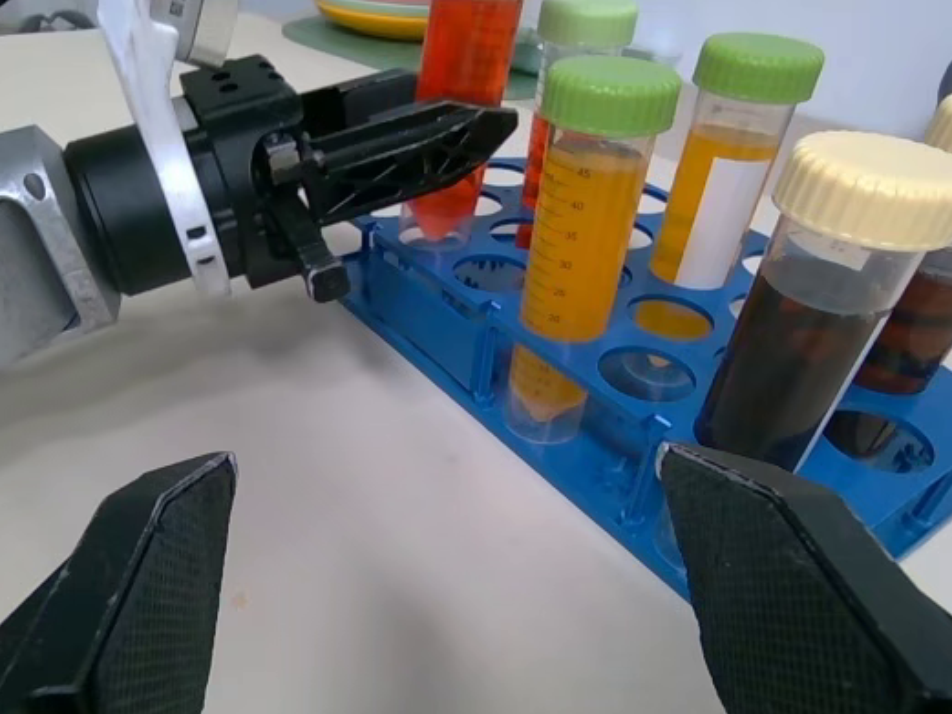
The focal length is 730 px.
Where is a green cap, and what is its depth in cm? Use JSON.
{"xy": [746, 66], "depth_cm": 21.1}
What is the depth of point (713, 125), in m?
0.223
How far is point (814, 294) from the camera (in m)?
0.160
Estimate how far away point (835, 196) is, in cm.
14.7
